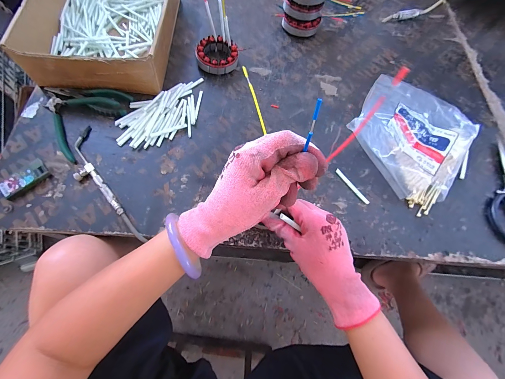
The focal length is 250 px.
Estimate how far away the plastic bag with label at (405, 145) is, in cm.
44.0
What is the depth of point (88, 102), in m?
0.417
